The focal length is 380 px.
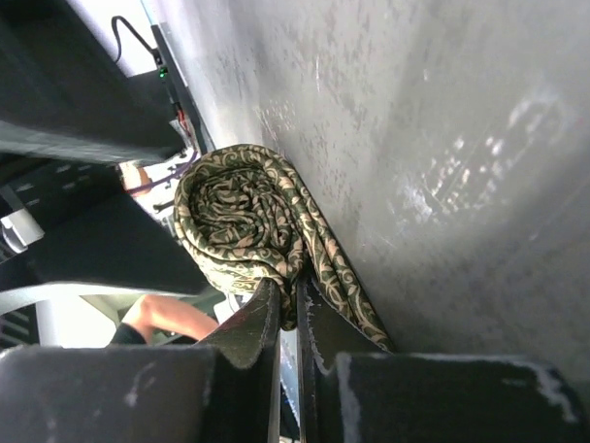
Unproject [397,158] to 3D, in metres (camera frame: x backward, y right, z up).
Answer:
(-0.064, 0.017, 0.011)

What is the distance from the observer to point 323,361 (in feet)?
0.22

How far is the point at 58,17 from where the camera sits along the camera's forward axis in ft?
0.41

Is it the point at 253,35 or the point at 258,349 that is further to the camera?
the point at 253,35

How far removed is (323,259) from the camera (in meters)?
0.11

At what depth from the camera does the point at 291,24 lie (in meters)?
0.09

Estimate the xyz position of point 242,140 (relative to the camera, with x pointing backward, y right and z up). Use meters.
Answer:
(-0.207, -0.029, 0.044)

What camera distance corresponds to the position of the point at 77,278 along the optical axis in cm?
18.0

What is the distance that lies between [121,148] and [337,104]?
0.212ft

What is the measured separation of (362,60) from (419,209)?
0.03 m

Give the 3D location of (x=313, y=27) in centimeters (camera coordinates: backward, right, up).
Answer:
(-7.6, 0.4, 3.9)

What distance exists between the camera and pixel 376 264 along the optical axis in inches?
3.53

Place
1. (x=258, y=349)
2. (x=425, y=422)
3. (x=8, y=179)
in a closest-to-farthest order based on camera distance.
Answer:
(x=425, y=422) → (x=258, y=349) → (x=8, y=179)

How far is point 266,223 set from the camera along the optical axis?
132 millimetres

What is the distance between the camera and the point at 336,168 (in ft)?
0.30

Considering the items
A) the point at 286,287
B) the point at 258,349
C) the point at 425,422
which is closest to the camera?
the point at 425,422

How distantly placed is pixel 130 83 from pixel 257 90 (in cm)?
4.2

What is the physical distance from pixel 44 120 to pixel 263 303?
0.256ft

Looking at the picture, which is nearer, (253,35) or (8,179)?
(253,35)

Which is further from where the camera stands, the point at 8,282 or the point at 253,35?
the point at 8,282

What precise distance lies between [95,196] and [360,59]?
18.7cm

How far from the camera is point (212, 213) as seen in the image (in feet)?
0.45

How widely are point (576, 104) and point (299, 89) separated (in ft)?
0.23
